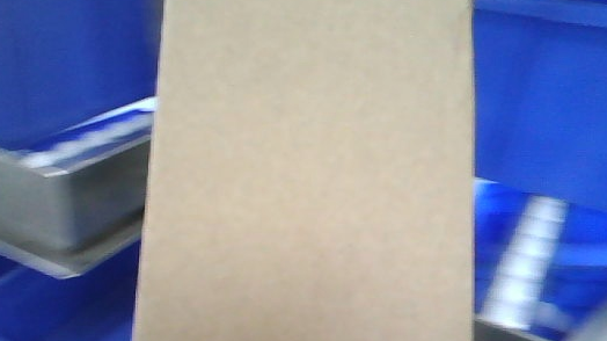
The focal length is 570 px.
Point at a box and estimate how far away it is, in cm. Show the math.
Pixel: (298, 249)
Endpoints: (140, 260), (472, 261)
Apparent size = √((472 - 140)² + (261 - 260)²) = 332 px
Physical size ≈ 4.8 cm
Distance = focal length · physical size / apparent size = 570 · 4.8 / 332 = 8.2 cm
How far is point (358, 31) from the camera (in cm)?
8.7
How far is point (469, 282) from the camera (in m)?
0.083
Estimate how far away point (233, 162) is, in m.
0.084
